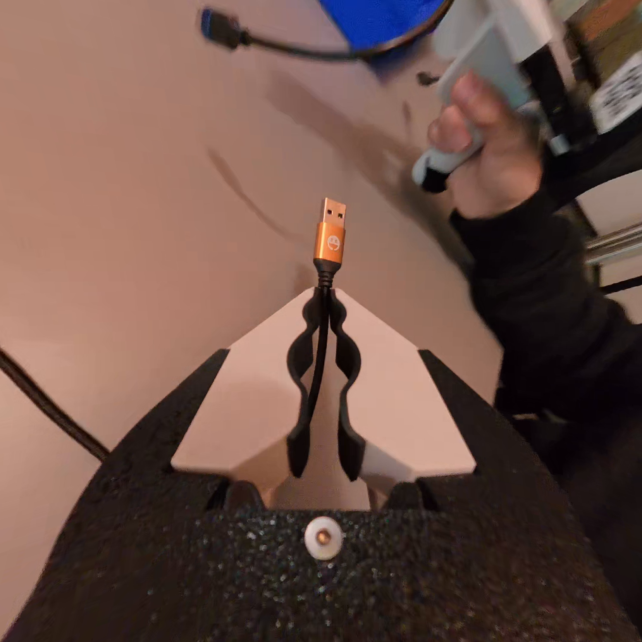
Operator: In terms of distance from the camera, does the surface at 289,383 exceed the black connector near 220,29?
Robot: No
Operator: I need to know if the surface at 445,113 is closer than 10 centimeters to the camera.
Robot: No
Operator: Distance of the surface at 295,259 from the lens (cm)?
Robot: 21.4 centimeters
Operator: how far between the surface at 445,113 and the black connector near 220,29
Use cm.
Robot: 16.0 centimeters
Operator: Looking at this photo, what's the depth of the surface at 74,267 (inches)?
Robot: 5.7 inches
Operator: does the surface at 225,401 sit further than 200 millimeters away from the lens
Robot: No
